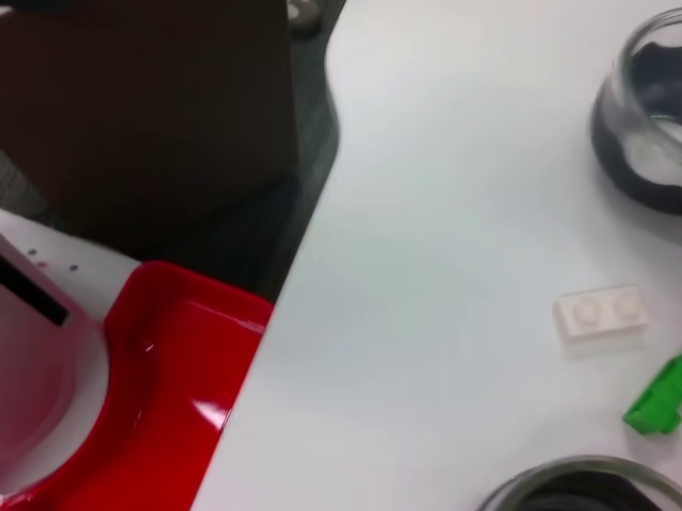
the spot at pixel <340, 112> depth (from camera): 29.4 cm
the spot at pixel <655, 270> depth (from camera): 26.2 cm
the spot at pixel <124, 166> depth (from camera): 78.0 cm
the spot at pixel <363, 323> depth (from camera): 25.3 cm
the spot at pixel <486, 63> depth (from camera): 30.4 cm
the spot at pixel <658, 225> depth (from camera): 27.0 cm
